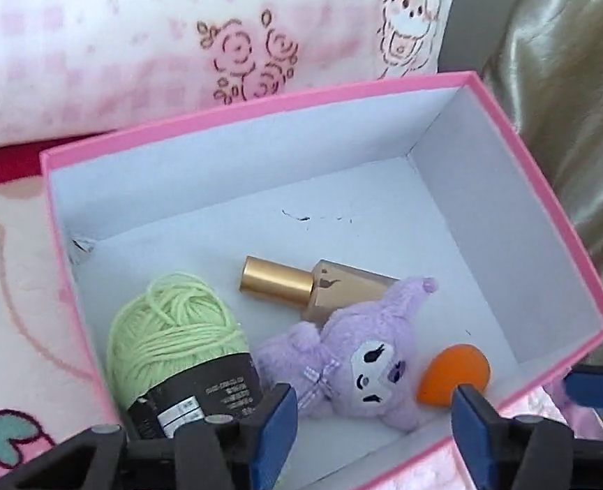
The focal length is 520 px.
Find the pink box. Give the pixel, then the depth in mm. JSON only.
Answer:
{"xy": [540, 206], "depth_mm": 318}

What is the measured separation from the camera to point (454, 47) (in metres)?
0.834

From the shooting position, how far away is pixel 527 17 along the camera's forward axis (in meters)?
0.542

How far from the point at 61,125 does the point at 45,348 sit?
147 millimetres

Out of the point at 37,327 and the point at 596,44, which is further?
the point at 596,44

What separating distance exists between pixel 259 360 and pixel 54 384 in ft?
0.425

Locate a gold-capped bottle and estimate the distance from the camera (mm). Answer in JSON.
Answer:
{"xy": [309, 280], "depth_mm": 329}

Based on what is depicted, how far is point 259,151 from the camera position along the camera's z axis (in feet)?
1.063

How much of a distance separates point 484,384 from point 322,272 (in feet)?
0.437

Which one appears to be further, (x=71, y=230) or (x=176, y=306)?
(x=71, y=230)

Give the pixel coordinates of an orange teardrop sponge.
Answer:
(452,375)

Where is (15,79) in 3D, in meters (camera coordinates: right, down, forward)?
(-0.177, -0.101, 0.273)

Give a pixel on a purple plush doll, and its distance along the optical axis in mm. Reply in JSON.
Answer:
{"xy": [357, 361], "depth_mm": 289}

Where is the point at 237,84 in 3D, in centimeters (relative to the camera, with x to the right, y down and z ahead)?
(-4.9, -11.8, 37.3)

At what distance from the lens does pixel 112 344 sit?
0.250 metres

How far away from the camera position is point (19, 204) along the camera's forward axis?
0.319m

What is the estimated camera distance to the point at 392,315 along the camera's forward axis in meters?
0.292

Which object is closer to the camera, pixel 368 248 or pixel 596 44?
pixel 368 248

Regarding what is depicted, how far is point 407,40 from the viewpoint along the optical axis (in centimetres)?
43.4

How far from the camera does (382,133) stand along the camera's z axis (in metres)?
0.372

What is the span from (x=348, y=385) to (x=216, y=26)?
25.5cm
